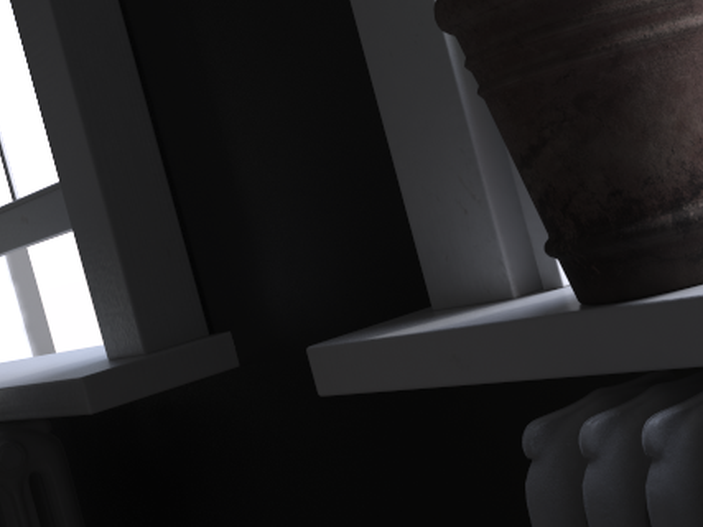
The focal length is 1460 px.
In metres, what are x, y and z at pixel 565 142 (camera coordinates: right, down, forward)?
(0.20, -0.12, 1.38)

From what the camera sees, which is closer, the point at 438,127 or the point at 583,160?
the point at 583,160

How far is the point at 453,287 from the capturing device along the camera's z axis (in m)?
1.88

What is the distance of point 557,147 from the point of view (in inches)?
54.8

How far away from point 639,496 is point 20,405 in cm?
175

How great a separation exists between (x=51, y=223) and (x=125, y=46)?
55 cm

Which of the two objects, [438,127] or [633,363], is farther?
[438,127]

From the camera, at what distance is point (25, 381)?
9.63 ft

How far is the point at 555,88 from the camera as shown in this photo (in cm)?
137

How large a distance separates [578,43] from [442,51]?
0.46 metres

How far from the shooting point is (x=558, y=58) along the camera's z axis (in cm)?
135

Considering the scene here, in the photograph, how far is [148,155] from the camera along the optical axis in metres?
2.77

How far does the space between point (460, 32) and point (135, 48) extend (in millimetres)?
1427

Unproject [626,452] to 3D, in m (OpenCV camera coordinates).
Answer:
(0.26, 0.18, 1.36)

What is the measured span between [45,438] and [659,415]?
6.77ft

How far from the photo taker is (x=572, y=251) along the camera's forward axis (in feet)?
4.67

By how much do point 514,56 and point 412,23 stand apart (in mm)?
453

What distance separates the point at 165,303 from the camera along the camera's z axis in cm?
276

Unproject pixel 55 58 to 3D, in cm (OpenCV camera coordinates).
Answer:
(-54, -38, 274)

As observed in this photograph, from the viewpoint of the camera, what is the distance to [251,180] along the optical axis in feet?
8.33
